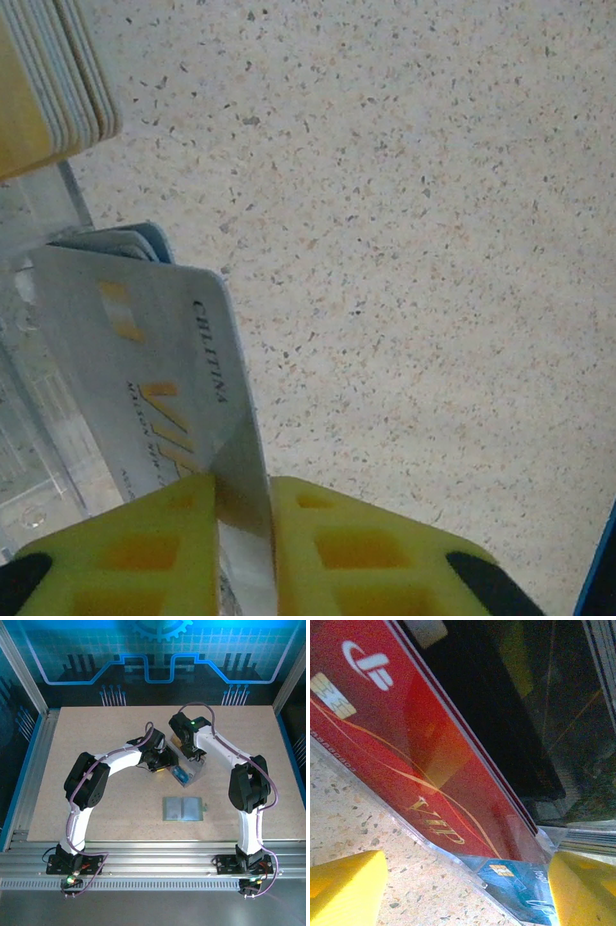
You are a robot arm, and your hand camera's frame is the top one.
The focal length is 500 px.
In the end effector's frame, what is the left/right and up/down move toward the pale card seen at (162, 385)?
Answer:
16 mm to the left; 18 mm up
How far forward, along the gripper's axis, is the pale card seen at (162, 385) from the tips of the jaws?
Answer:
11 mm
